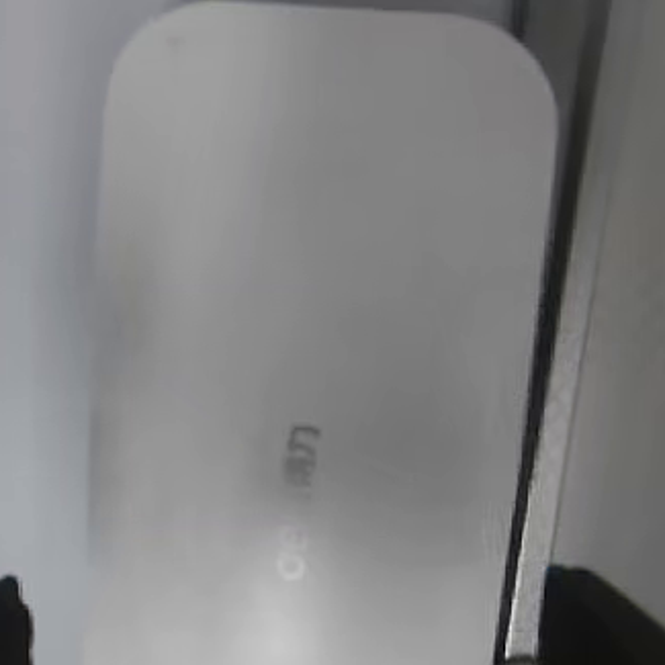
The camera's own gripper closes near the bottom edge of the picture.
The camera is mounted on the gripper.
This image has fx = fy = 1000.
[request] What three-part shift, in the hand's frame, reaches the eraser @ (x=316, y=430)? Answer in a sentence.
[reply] Measured from the fingertips in the gripper frame, the eraser @ (x=316, y=430) lies 0.6 centimetres right, 1.2 centimetres up and 3.5 centimetres forward.
